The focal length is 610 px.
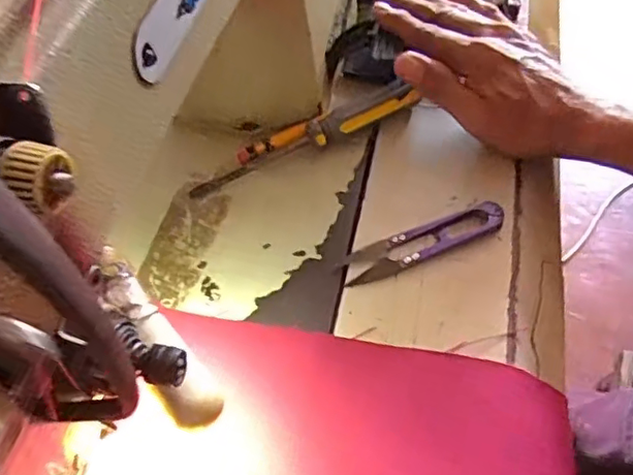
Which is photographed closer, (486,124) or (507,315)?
(507,315)

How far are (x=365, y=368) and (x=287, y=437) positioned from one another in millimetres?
52

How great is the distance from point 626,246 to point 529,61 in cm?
104.7

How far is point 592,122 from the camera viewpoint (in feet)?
1.203

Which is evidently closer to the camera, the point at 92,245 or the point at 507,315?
the point at 92,245

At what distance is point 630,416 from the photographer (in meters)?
0.443

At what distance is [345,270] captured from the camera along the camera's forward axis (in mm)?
351

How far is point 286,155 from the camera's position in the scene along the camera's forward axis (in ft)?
1.331

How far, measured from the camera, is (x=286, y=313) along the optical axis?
340 millimetres

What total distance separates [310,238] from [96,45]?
217mm

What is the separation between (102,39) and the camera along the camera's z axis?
170 mm

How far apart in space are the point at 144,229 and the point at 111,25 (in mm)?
227

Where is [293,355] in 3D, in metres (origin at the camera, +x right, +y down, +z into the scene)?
(-0.012, 0.062, 0.319)

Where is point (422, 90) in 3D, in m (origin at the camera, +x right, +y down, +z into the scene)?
(0.068, -0.094, 0.391)

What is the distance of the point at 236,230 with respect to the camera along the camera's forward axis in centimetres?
37.8

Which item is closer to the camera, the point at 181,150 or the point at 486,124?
the point at 486,124

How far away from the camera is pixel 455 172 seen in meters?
0.416

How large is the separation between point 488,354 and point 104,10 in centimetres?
24.0

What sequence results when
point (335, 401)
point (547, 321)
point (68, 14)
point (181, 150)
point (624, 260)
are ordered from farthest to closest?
point (624, 260) → point (181, 150) → point (547, 321) → point (335, 401) → point (68, 14)

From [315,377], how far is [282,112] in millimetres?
193

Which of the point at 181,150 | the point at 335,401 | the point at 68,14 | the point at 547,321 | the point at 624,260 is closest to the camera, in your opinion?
the point at 68,14

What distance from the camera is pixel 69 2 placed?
162 mm

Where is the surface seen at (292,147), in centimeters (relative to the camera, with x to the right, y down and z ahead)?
(-1.6, -6.0, 40.7)
